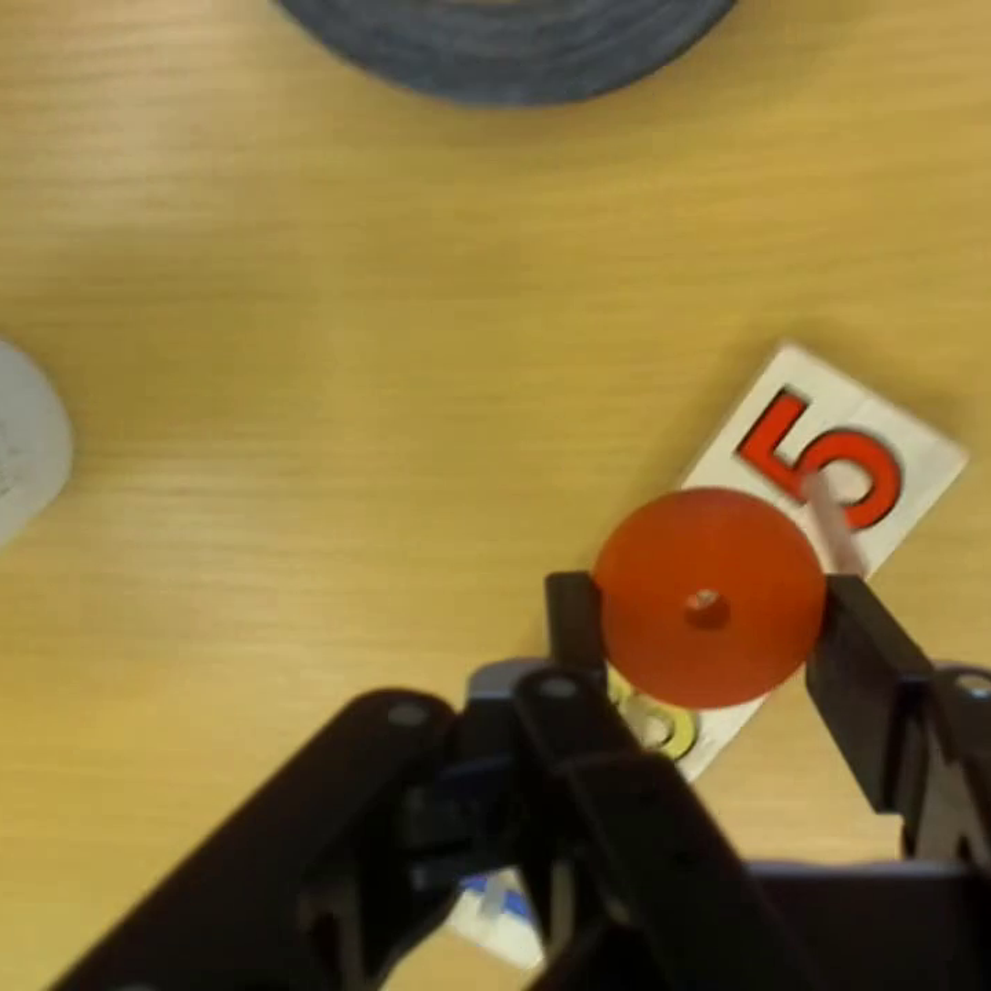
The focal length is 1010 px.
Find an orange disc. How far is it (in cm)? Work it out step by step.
Pixel: (706, 569)
Edges: (695, 489), (730, 704)
Span in the image = √((730 - 695)² + (704 - 489)²) = 218 px
Real span ≈ 3.5 cm
Depth = focal length · real span / span in the image = 1010 · 3.5 / 218 = 16.2 cm
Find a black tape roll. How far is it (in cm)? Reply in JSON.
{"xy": [511, 52], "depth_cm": 19.2}
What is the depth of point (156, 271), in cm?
27.1
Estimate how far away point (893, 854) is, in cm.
30.7
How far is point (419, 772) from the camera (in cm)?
10.9
